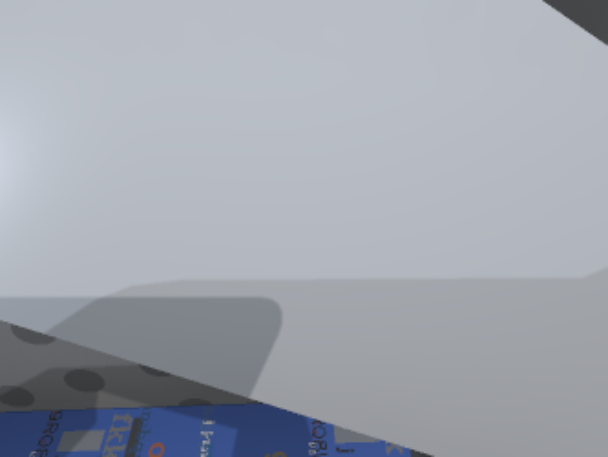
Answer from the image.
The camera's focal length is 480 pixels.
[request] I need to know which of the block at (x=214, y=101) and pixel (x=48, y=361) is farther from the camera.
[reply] pixel (x=48, y=361)
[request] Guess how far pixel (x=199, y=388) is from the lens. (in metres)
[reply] 0.198 metres
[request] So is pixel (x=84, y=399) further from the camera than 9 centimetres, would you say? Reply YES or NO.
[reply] YES
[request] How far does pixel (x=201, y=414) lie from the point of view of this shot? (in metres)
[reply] 0.202 metres
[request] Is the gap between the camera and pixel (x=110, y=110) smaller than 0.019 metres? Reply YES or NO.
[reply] NO
